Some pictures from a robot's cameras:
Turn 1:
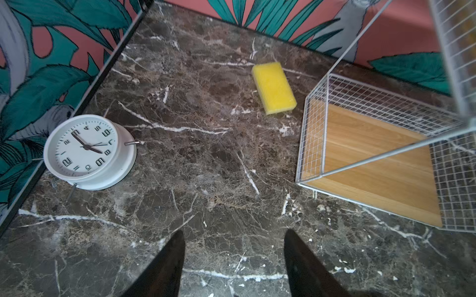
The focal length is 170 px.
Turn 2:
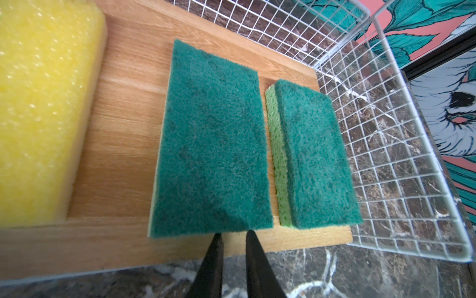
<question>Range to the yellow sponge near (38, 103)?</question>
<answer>74mm</answer>
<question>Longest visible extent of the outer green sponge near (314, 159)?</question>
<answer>114mm</answer>
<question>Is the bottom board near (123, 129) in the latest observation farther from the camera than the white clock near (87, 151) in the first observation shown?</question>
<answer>Nope</answer>
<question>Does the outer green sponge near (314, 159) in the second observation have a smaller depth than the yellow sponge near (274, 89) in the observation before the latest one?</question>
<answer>Yep</answer>
